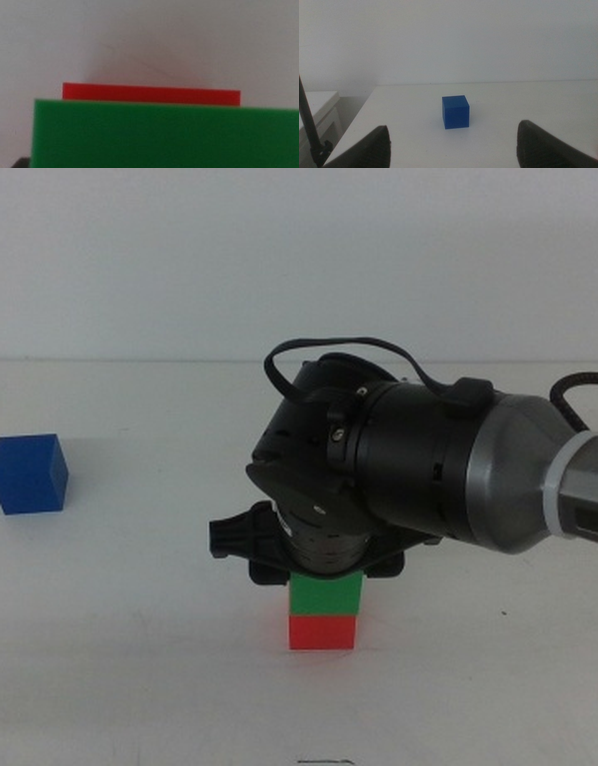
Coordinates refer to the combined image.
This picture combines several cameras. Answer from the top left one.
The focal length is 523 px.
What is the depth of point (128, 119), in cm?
10.7
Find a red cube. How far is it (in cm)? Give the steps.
Location: (152, 94)
Opposite edges: (63, 91), (240, 97)
Apparent size = sqrt((240 - 63)**2 + (97 - 91)**2) = 177 px
Real size ~ 6.6 cm
Depth = focal length * real size / apparent size = 523 * 6.6 / 177 = 19.5 cm
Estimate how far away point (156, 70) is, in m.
0.198
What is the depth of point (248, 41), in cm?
20.0
